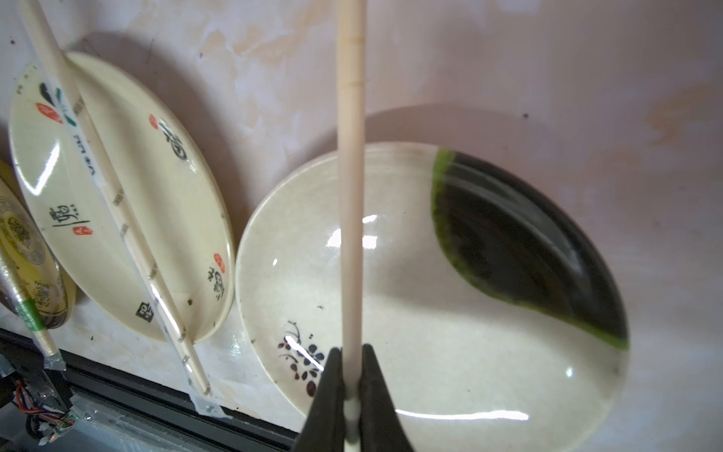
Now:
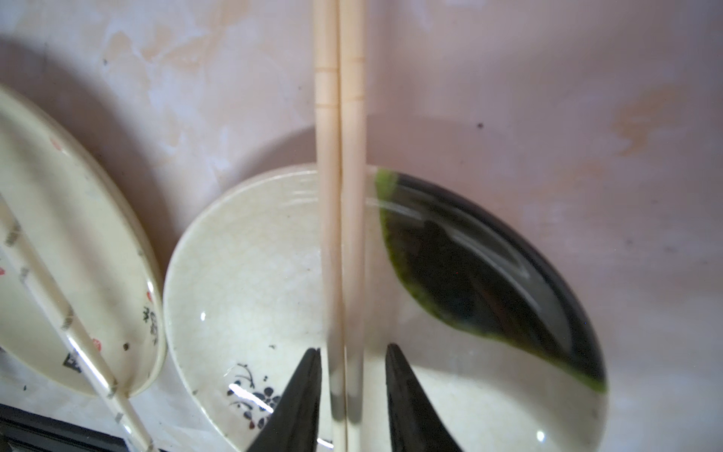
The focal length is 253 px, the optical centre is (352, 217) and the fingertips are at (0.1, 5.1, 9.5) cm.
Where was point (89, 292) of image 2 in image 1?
[166, 252]
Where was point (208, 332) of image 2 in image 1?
[267, 289]
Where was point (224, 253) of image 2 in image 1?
[291, 220]
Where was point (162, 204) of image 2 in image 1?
[236, 177]
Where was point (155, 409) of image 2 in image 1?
[205, 362]
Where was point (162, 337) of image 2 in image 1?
[231, 290]
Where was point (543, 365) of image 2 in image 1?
[571, 328]
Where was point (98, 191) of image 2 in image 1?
[189, 161]
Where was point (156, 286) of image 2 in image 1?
[231, 244]
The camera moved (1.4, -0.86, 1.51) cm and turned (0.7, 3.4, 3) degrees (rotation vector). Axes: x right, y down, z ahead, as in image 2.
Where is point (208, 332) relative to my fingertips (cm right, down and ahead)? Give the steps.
In image 1: (267, 289)
Lens distortion: small
Without the rotation = (267, 289) rotated by (-0.7, -3.4, -3) degrees = (254, 299)
Parallax in x = 254 − 208 = 46 px
Pixels from centre = 254 − 352 = -98 px
Depth = (focal length × move right − pixels from centre × move ahead) / parallax = (253 × 1.4 − (-98) × 1.51) / 46 = (354.2 − (-147.98)) / 46 = 502.18 / 46 = 10.9 cm
Right of the camera ≈ -6.2 cm
Down from the camera ≈ 4.6 cm
From the fingertips = (right, down, depth) − fingertips = (-6.2, 4.6, 10.9) − (0.1, 5.1, 9.5) = (-6.3, -0.5, 1.4) cm
Between the fingers? no
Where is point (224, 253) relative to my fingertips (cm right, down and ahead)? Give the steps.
In image 1: (291, 220)
Lens distortion: small
Without the rotation = (291, 220) rotated by (-0.7, -3.4, -3) degrees = (275, 227)
Parallax in x = 275 − 224 = 51 px
Pixels from centre = 275 − 352 = -77 px
Depth = (focal length × move right − pixels from centre × move ahead) / parallax = (253 × 1.4 − (-77) × 1.51) / 51 = (354.2 − (-116.27)) / 51 = 470.47 / 51 = 9.2 cm
Right of the camera = (x − centre x) × depth / focal length = (224 − 352) × 9.2 / 253 = -4.7 cm
Down from the camera = (y − centre y) × depth / focal length = (253 − 217) × 9.2 / 253 = 1.3 cm
From the fingertips = (right, down, depth) − fingertips = (-4.7, 1.3, 9.2) − (0.1, 5.1, 9.5) = (-4.8, -3.8, -0.3) cm
Between the fingers? no
